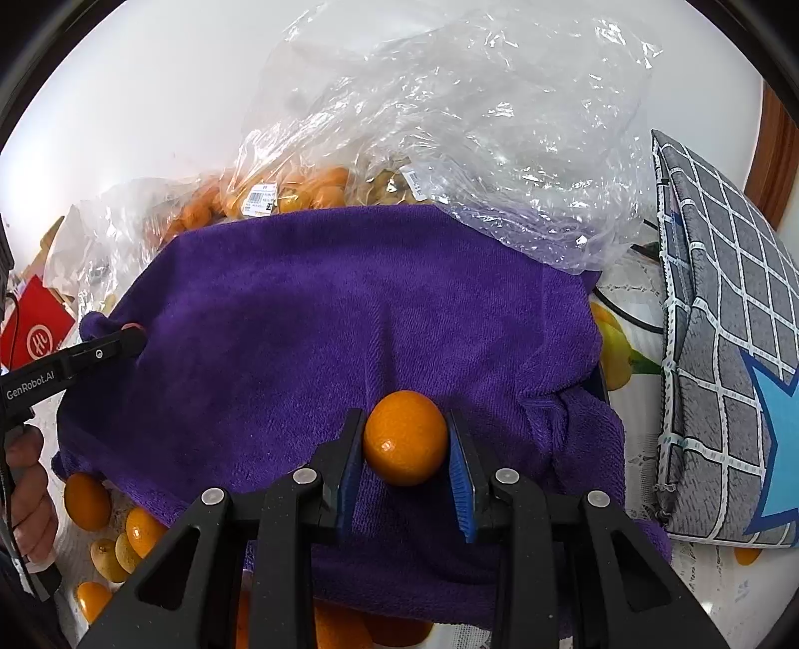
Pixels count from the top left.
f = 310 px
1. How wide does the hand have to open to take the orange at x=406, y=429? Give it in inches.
Around 1.2 in
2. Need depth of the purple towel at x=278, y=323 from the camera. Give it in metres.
Around 0.180 m
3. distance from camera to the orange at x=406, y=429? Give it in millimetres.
Around 100 mm
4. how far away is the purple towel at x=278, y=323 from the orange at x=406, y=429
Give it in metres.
Around 0.119 m
